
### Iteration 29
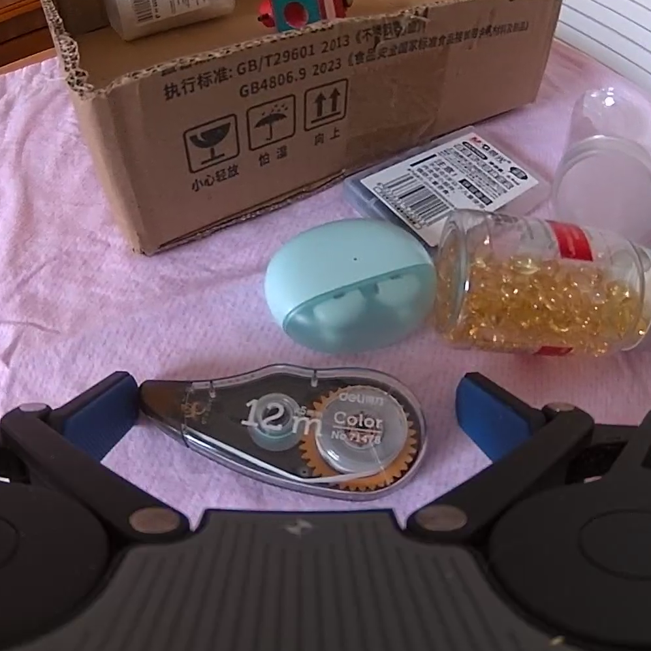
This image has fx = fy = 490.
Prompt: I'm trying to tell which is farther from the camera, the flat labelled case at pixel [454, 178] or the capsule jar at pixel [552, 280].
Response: The flat labelled case.


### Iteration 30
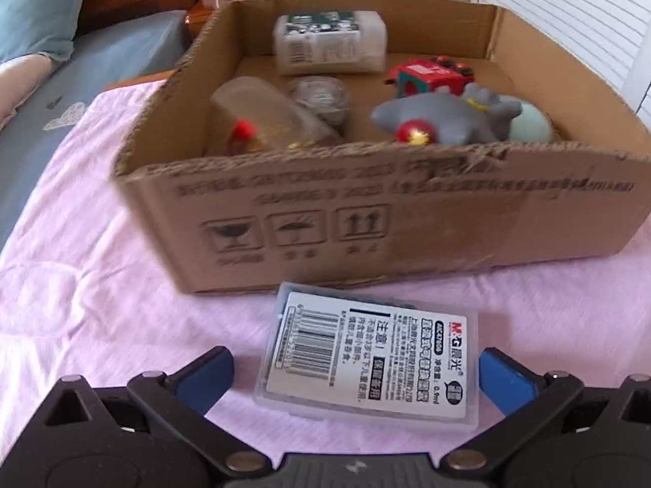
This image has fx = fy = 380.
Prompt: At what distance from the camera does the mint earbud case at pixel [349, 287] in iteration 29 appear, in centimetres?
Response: 15.4 centimeters.

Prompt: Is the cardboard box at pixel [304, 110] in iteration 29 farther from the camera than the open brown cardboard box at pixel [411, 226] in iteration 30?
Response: Yes.

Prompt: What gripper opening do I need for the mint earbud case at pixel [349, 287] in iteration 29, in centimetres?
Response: 5.8 centimeters.

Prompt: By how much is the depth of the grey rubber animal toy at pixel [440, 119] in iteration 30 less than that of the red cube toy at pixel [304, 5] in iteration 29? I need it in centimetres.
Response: 11.4 centimeters.

